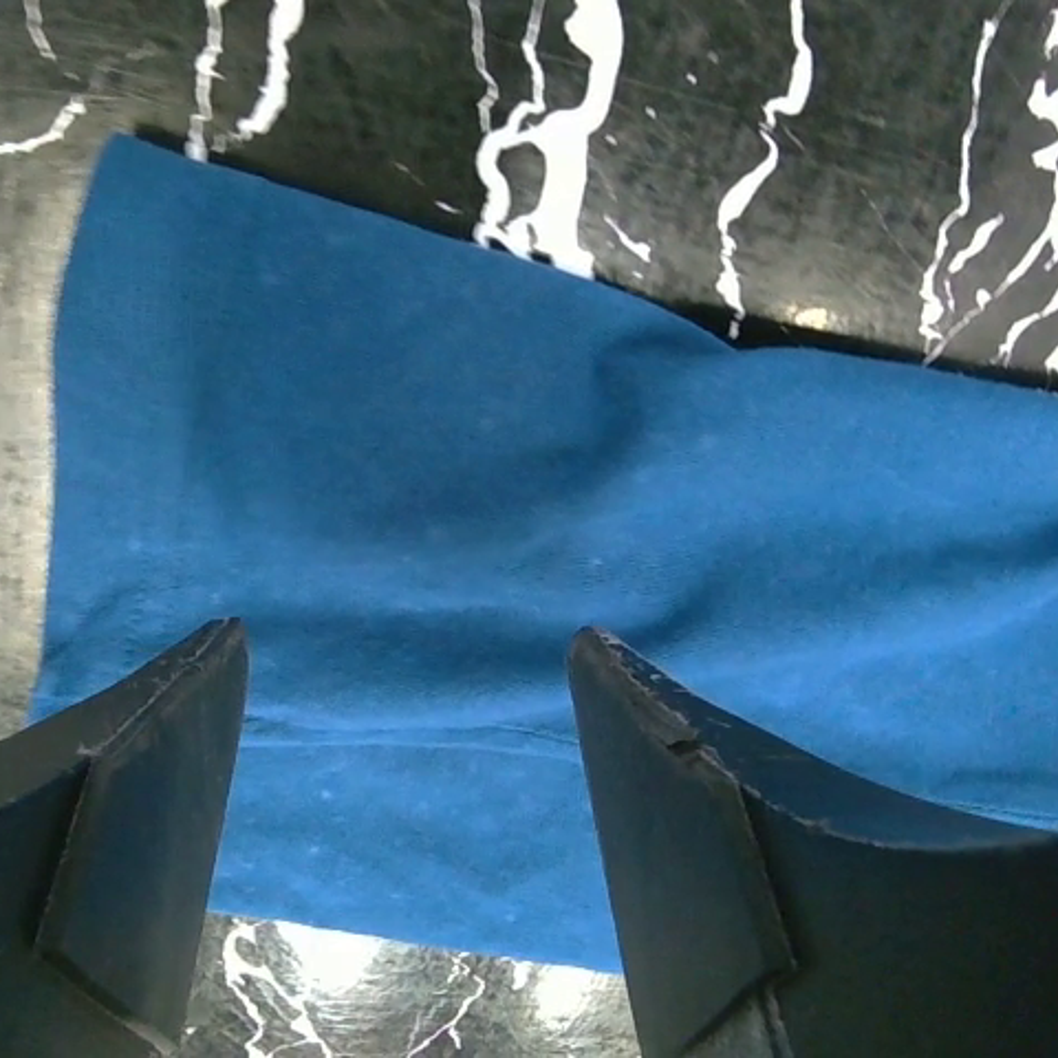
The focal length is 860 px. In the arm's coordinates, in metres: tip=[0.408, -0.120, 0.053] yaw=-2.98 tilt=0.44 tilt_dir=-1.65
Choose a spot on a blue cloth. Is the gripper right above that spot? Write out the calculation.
Blue cloth: at (408, 450)
Spot straight below the gripper: (395, 574)
Gap right in the picture ≈ 0.002 m
Gap up in the picture ≈ 0.026 m
Picture right, in the arm's axes = (cos(yaw), sin(yaw)) = (cos(-2.98), sin(-2.98)) = (-0.987, -0.161)
Picture up, in the arm's axes = (-sin(yaw), cos(yaw)) = (0.161, -0.987)
Move = gap right × picture right + gap up × picture up = 0.002 × (-0.987, -0.161) + 0.026 × (0.161, -0.987) = (0.002, -0.026) m
Goal = tip + move = (0.408, -0.120) + (0.002, -0.026) = (0.410, -0.146) m
Length of the move = √(0.002² + (-0.026)²) = 0.026 m
Lined up (within 0.02 m)? 0.026 ≥ 0.02, so no
